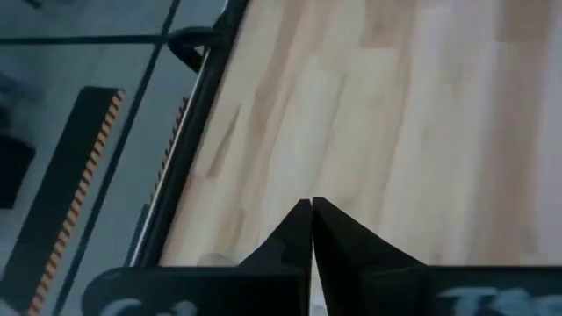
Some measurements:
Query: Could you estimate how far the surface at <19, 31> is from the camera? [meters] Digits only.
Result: 2.791
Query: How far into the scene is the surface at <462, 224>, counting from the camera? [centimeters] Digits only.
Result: 24.1
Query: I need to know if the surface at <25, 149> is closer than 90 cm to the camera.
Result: no
